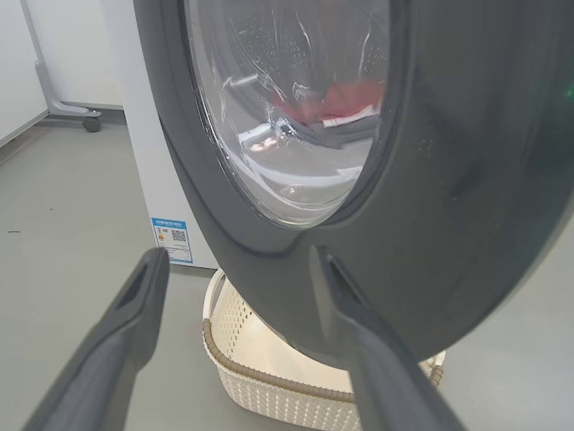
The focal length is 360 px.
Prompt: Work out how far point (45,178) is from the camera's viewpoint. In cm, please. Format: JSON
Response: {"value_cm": 91.7}

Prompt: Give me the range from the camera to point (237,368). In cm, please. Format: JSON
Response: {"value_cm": 38.9}

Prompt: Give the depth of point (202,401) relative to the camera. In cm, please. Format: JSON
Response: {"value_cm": 49.9}

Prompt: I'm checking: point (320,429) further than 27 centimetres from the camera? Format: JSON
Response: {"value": true}

